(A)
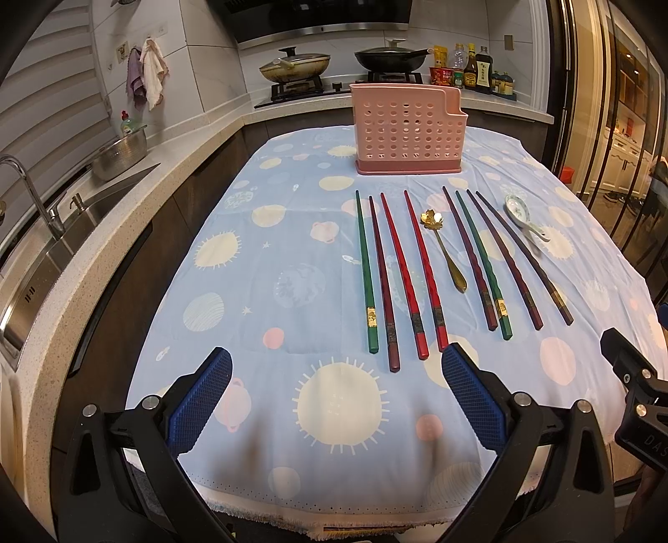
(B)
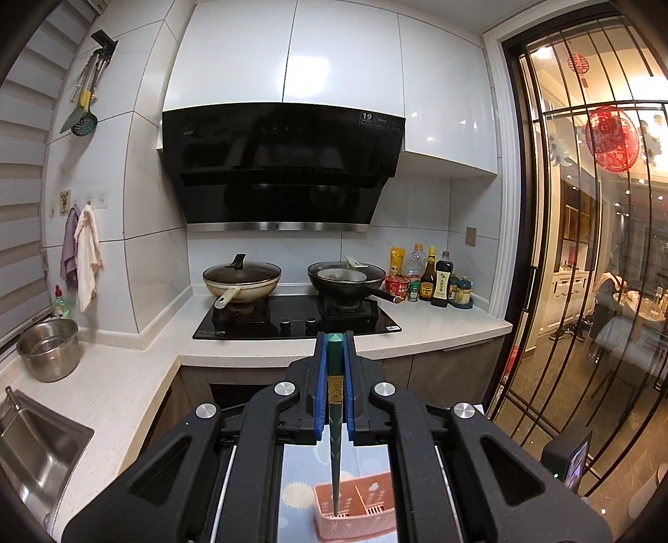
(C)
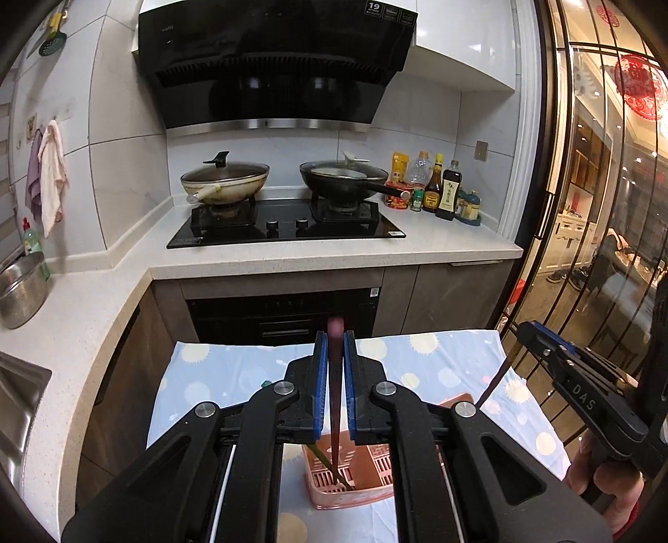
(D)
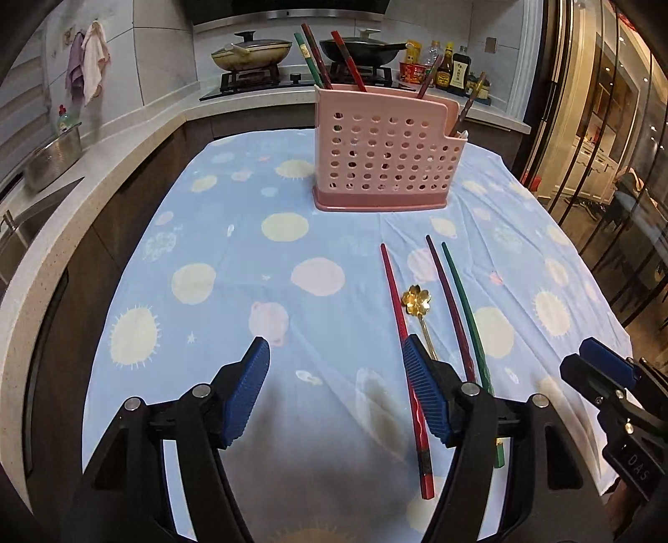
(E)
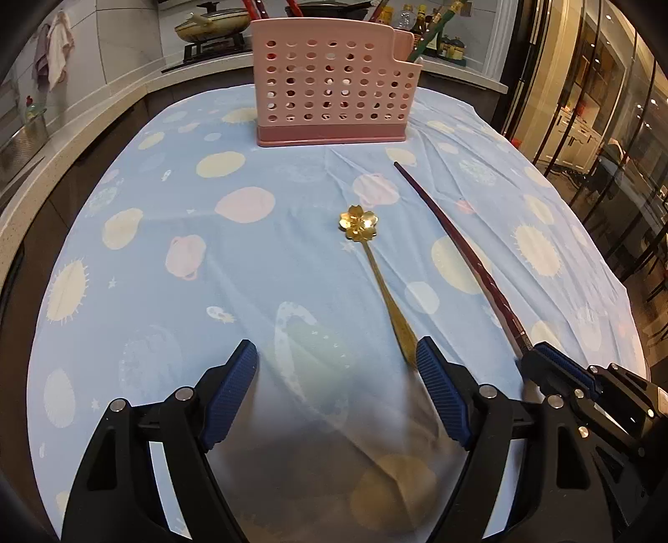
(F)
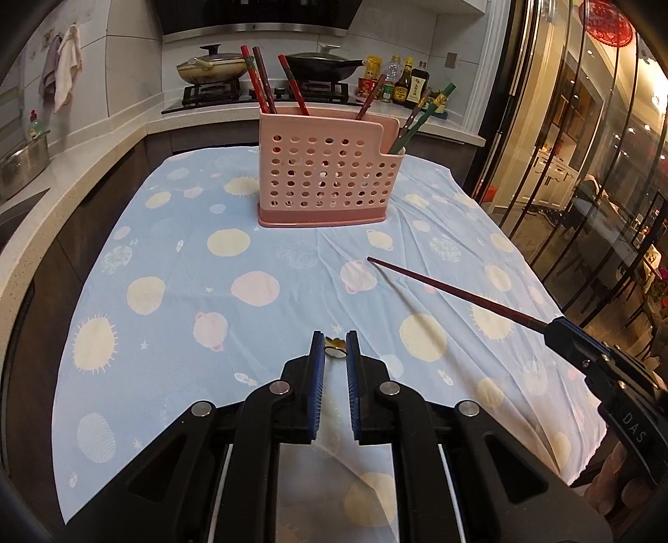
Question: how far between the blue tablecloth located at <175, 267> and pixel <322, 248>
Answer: 176 millimetres

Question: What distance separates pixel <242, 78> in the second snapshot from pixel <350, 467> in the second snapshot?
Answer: 1186 millimetres

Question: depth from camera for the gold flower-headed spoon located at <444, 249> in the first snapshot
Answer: 260 millimetres

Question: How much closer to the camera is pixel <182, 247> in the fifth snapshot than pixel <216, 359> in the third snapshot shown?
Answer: 248 millimetres

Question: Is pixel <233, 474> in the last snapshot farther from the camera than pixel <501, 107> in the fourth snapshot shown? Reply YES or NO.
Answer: NO

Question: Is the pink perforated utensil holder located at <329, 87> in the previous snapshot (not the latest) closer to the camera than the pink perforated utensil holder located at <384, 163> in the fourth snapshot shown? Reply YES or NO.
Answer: YES

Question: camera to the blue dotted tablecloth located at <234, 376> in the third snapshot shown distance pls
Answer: 390 millimetres

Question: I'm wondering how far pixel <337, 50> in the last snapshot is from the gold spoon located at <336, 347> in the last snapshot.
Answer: 1419 millimetres

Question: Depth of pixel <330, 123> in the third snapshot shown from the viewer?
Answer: 967 millimetres

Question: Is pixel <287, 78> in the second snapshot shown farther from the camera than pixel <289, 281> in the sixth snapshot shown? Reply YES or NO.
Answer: YES

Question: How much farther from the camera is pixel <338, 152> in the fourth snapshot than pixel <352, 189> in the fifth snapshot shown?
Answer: 42 millimetres

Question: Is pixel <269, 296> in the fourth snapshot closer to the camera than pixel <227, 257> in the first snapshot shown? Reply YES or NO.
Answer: YES

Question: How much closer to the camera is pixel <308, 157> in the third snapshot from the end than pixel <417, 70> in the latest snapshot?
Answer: 506 millimetres

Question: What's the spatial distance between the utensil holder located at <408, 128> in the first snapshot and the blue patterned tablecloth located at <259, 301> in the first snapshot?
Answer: 322 millimetres

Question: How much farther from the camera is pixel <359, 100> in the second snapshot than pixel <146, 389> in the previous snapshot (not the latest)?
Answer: 685 millimetres

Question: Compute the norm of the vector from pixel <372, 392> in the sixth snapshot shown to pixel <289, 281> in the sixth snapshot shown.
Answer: 196 millimetres

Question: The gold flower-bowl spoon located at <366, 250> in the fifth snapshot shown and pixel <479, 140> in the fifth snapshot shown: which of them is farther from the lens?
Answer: Pixel <479, 140> in the fifth snapshot shown

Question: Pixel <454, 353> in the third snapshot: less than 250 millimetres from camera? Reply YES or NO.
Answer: NO

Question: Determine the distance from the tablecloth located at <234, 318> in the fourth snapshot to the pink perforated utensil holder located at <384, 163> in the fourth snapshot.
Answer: 223 millimetres

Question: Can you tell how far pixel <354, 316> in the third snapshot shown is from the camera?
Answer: 835 millimetres

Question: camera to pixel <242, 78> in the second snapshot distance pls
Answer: 687 millimetres

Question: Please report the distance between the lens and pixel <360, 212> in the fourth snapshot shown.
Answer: 309 millimetres

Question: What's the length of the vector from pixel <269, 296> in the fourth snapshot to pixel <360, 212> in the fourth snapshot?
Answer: 156 millimetres

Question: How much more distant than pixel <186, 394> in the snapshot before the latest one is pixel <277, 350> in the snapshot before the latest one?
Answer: 61 millimetres

